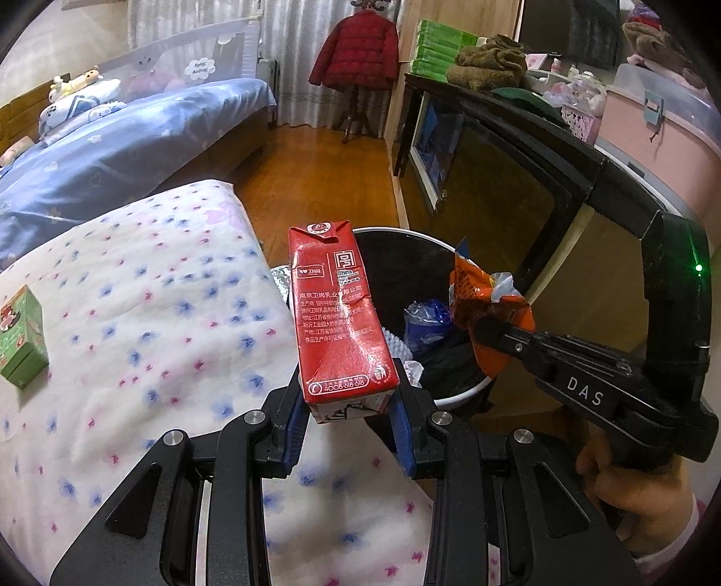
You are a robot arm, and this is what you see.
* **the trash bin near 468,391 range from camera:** 17.7 centimeters
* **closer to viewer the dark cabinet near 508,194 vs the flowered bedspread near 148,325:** The flowered bedspread
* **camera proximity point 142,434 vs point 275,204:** Point 142,434
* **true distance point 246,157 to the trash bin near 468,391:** 161.8 centimeters
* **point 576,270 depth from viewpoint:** 24.1 centimeters
